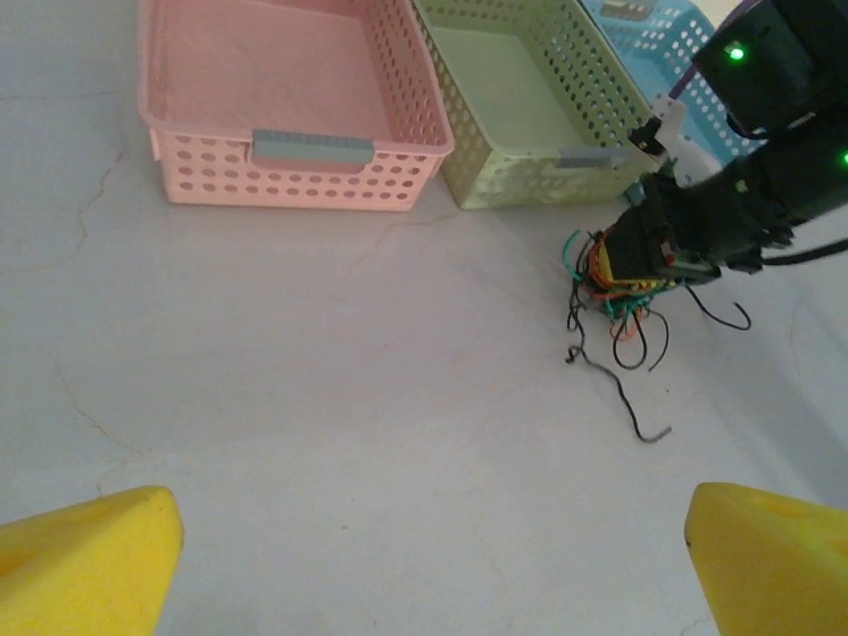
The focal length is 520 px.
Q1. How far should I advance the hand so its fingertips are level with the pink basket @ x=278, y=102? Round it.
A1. 43 centimeters

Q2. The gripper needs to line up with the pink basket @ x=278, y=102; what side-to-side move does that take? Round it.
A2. Left by 13 centimeters

